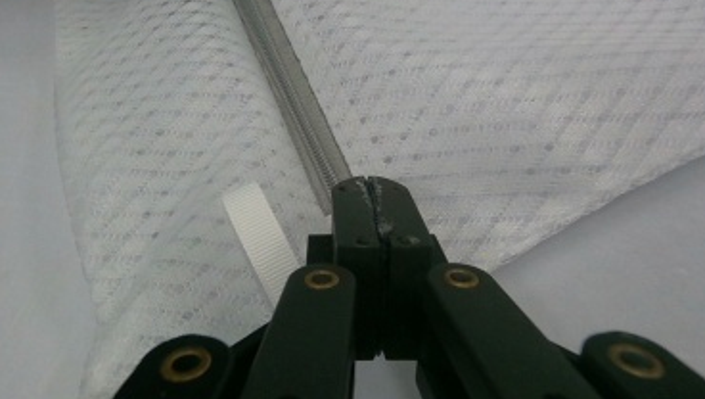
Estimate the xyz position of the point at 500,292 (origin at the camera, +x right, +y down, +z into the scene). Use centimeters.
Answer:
(2.4, 1.5, 6.8)

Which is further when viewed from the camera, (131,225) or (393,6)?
(393,6)

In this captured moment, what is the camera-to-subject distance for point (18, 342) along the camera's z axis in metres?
0.121

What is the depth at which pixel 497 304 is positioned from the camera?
0.212 feet

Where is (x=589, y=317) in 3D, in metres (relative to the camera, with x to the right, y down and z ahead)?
(0.054, 0.027, 0.096)

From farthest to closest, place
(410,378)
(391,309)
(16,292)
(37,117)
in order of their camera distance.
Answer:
(37,117)
(16,292)
(410,378)
(391,309)

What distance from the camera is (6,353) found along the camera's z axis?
4.72 inches

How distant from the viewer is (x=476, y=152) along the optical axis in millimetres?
106

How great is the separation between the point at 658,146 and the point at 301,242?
0.097 meters

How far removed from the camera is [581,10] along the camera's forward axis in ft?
0.463

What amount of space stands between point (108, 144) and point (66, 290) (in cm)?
4.8

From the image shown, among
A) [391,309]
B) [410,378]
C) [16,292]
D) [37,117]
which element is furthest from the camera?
[37,117]

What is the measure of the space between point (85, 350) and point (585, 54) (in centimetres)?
17.3

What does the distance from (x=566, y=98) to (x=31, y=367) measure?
0.569 ft

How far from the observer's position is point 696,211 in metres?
0.103

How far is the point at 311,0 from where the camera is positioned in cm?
15.3

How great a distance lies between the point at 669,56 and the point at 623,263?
6.7 cm

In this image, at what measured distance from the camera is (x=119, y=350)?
0.088 meters

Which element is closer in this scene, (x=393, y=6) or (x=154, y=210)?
(x=154, y=210)

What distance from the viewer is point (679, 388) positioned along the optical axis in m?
0.052

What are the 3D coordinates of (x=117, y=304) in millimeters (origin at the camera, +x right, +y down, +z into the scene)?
(-53, 24, 92)

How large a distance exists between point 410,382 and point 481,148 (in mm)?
60

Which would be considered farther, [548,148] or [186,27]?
[186,27]
